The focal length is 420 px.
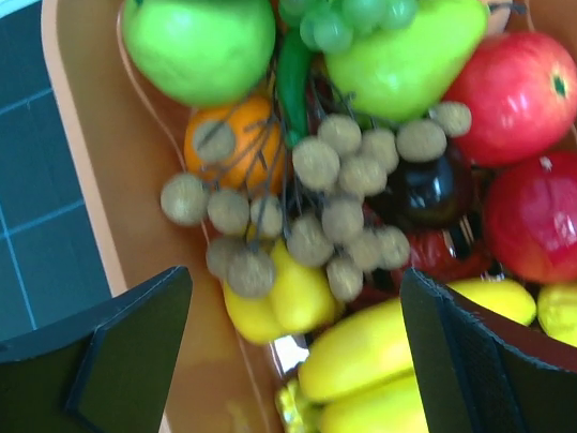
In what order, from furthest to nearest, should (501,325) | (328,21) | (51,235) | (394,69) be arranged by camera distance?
(51,235), (394,69), (328,21), (501,325)

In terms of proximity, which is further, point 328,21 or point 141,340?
point 328,21

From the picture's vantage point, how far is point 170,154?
0.914 feet

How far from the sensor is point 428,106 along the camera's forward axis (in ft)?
0.76

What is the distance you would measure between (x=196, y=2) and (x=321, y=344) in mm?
185

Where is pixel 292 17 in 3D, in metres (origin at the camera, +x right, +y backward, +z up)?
(0.002, -0.215, 0.101)

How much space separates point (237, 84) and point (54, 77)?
87 mm

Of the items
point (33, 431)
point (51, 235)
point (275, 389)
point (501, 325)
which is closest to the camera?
point (33, 431)

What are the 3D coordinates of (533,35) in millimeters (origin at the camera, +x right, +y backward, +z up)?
(138, -233, 102)

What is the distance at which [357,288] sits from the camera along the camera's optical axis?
23.4 centimetres

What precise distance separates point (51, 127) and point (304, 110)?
0.862 ft

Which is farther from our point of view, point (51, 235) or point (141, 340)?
point (51, 235)

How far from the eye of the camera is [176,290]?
13.2 cm

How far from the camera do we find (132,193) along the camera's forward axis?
0.699ft

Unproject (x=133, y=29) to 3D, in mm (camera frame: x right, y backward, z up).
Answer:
(-78, -215, 94)

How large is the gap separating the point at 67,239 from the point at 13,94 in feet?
0.47

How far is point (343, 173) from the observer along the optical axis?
211 millimetres

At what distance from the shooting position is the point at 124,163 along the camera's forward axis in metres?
0.22

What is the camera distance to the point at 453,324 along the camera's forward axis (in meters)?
0.10

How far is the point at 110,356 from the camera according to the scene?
0.09m

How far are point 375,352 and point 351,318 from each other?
0.02m

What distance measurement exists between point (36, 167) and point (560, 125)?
40.3 cm
